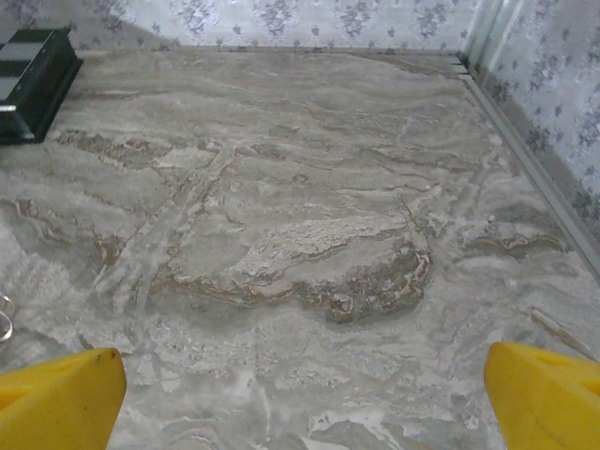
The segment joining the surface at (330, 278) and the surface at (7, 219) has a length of 0.276 m.
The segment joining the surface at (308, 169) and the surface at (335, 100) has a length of 0.133 m.
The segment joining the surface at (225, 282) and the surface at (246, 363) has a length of 0.064 m.
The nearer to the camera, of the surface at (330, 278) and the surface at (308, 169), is the surface at (330, 278).
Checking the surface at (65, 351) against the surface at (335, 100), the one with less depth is the surface at (65, 351).
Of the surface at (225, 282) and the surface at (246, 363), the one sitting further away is the surface at (225, 282).
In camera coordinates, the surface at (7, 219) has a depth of 0.306 m.
